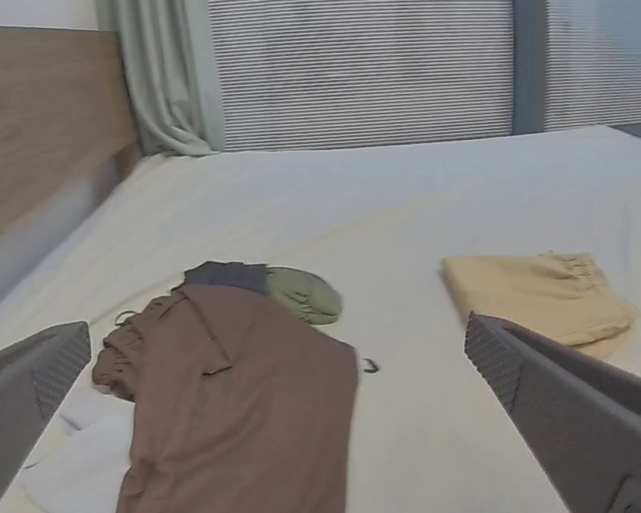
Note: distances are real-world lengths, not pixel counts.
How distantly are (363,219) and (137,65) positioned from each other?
895mm

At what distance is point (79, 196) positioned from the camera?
930 millimetres

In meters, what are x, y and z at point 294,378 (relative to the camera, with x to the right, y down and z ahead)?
(-0.029, 0.144, 0.484)

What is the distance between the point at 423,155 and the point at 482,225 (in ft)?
1.729

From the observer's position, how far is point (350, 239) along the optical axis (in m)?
0.824

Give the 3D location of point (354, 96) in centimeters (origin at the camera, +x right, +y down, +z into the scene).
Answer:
(14.7, -62.3, 152.1)

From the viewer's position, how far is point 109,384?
467 mm

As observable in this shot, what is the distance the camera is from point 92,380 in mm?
473

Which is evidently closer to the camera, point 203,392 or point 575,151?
point 203,392

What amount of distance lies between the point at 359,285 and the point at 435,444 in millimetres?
307

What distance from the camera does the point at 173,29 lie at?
1.125m

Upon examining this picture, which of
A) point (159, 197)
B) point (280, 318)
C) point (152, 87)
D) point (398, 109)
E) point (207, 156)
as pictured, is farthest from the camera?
point (398, 109)

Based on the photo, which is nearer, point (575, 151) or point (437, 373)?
point (437, 373)

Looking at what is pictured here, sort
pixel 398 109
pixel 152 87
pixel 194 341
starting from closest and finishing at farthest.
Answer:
pixel 194 341, pixel 152 87, pixel 398 109

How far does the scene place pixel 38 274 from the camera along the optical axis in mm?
677

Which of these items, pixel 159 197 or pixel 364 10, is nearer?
pixel 159 197

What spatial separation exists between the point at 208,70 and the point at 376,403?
47.00 inches

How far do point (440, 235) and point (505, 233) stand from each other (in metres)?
0.135

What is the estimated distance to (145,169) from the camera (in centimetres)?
119.9

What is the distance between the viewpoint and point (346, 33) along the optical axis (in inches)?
54.82

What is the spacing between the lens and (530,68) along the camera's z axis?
4.777 ft

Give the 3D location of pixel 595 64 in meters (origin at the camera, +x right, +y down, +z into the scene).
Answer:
(1.253, -0.749, 1.477)

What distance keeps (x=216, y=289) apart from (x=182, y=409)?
208mm
